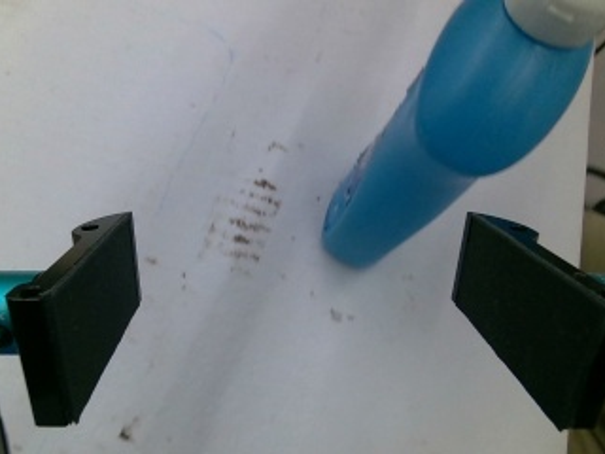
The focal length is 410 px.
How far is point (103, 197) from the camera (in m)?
0.281
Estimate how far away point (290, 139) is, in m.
0.314
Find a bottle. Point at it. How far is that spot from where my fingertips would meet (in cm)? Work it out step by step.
Where the fingertips would meet: pixel (296, 254), depth: about 11.4 cm
Bottle: pixel (492, 89), depth: about 13.9 cm
Forward = object depth - fingertip depth = 13.9 - 11.4 = 2.5 cm
Right of the fingertips: about 7.0 cm
Down from the fingertips: about -5.4 cm
Straight-line distance = sqrt(forward^2 + right^2 + down^2) = sqrt(2.5^2 + 7.0^2 + (-5.4)^2) = 9.2 cm
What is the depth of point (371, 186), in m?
0.207
